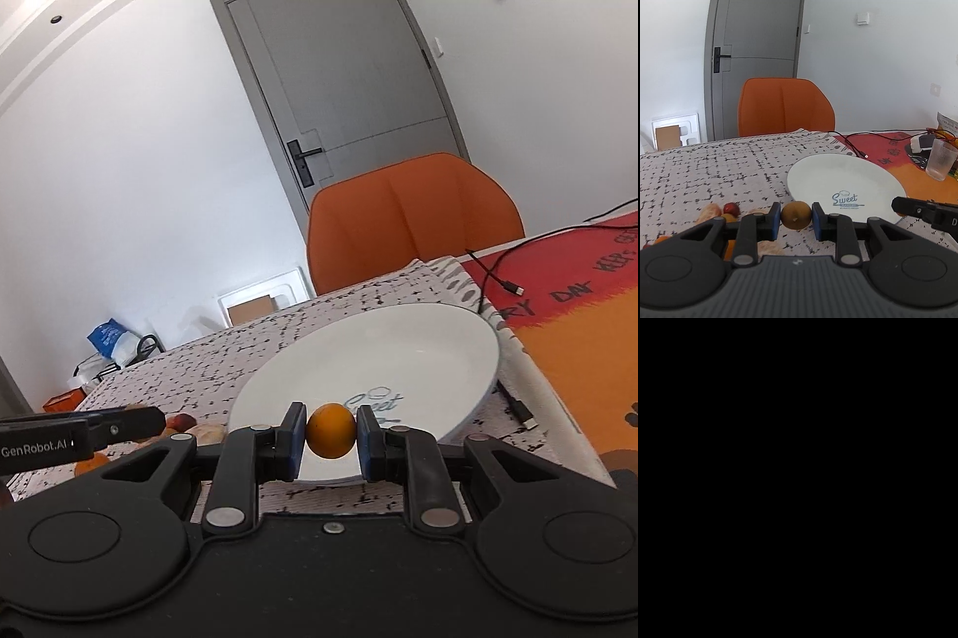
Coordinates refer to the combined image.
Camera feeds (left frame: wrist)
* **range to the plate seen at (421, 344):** 11.8 inches
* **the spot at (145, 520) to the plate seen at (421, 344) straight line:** 10.9 inches
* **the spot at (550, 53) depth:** 23.2 inches
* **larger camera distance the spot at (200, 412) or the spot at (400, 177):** the spot at (400, 177)
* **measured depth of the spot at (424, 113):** 58.0 inches
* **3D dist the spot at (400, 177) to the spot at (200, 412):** 26.7 inches
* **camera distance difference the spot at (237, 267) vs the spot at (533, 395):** 63.7 inches
